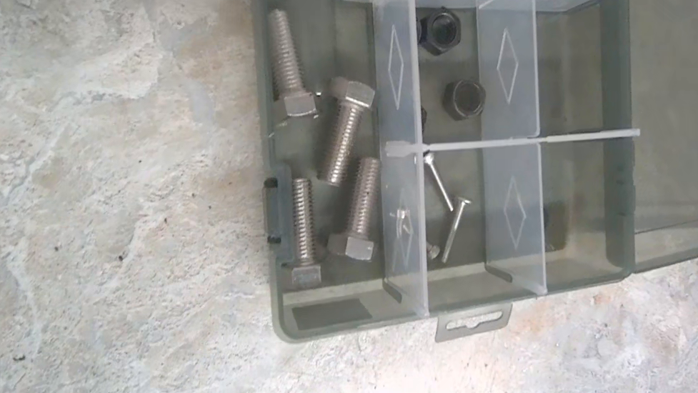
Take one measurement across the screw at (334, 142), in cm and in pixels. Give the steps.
Physical size ≈ 4.9 cm
Endpoints: (322, 180), (355, 81)
Apparent size = sqrt((355 - 322)^2 + (180 - 81)^2) = 104 px
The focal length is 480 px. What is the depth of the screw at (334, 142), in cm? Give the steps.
Distance from the camera = focal length * physical size / apparent size = 480 * 4.9 / 104 = 22.6 cm
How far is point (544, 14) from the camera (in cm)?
29.2
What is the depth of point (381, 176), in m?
0.254
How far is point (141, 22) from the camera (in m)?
0.223
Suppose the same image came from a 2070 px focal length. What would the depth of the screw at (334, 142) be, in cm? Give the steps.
Distance from the camera = focal length * physical size / apparent size = 2070 * 4.9 / 104 = 97.5 cm
